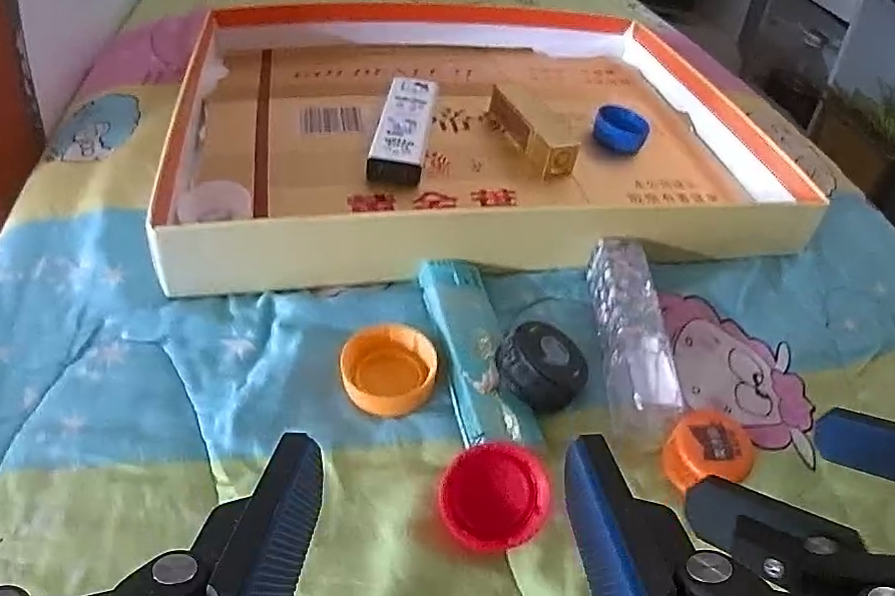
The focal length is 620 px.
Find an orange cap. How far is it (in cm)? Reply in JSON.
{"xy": [389, 363], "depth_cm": 20.0}
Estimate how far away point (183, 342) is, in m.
0.20
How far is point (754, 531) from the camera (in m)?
0.13
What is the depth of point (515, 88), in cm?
31.8
